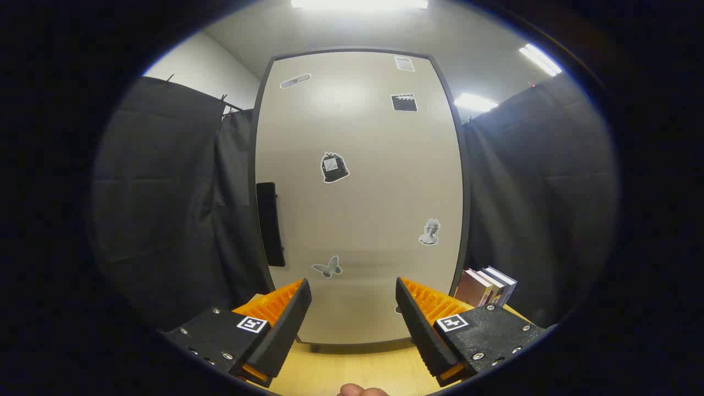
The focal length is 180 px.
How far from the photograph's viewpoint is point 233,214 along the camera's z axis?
814 millimetres

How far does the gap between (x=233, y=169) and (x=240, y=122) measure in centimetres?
36.7

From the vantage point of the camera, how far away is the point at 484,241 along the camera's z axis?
73.9cm

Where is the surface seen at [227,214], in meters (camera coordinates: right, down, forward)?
(-0.731, 0.087, 0.804)

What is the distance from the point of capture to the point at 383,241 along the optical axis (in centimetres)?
25.2

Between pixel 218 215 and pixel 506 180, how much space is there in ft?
4.996

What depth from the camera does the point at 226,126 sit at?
81.7cm

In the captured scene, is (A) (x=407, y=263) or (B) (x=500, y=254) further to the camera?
(B) (x=500, y=254)

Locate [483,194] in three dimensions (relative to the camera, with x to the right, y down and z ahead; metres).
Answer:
(0.677, -0.040, 0.770)

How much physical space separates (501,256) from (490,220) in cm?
22.6

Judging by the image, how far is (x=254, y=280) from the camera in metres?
0.792

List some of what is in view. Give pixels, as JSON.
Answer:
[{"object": "dark vertical handle", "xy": [270, 223]}, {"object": "tall beige cabinet", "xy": [357, 192]}]

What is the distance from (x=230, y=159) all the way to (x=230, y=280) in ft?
2.740

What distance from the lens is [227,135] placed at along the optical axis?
0.823m

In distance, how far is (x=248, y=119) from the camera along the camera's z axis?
33.56 inches

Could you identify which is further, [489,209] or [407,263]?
[489,209]

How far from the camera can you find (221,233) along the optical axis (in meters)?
0.773
